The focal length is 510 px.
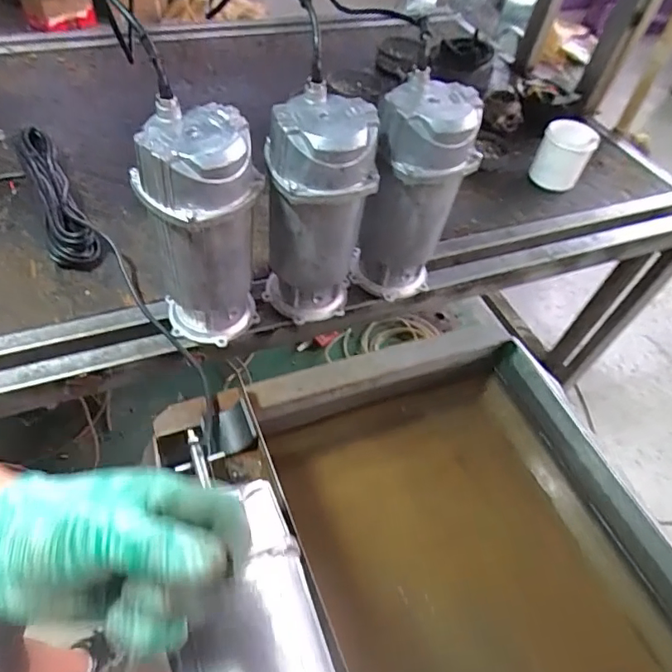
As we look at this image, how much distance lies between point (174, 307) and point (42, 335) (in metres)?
0.189

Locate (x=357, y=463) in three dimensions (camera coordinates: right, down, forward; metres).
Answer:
(0.032, 0.201, 0.805)

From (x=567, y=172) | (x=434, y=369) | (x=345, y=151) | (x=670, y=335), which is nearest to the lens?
(x=345, y=151)

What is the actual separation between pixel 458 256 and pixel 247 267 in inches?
16.20

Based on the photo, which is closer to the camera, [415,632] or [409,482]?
[415,632]

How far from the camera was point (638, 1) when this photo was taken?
111.3 centimetres

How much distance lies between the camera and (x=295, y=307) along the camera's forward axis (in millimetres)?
781

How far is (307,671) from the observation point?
405 mm

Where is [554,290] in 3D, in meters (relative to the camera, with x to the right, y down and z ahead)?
(0.864, -0.179, 2.085)

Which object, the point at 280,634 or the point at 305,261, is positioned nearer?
the point at 280,634

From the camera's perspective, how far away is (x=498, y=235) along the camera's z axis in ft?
3.156

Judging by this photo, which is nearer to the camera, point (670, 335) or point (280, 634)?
point (280, 634)

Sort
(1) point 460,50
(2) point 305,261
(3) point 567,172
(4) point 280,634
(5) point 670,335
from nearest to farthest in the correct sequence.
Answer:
(4) point 280,634
(2) point 305,261
(3) point 567,172
(1) point 460,50
(5) point 670,335

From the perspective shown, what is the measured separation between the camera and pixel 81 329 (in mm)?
723

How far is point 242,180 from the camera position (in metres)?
0.568

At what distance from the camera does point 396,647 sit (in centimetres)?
71.7

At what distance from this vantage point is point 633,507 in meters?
0.702

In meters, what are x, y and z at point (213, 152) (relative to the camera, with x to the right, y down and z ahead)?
(-0.125, -0.187, 0.519)

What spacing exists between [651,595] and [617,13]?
3.685 ft

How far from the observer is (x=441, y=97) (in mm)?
656

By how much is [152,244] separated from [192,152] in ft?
1.215

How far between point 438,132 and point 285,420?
0.419 meters

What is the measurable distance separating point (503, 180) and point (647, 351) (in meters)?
1.275
